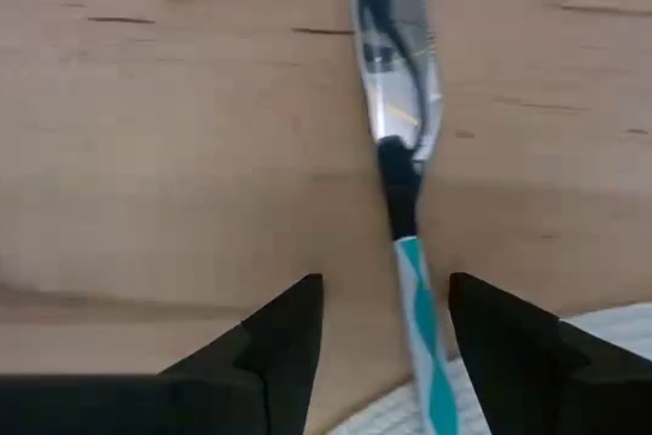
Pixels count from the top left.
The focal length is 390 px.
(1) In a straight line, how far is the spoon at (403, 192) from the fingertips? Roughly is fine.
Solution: Approximately 3 cm.
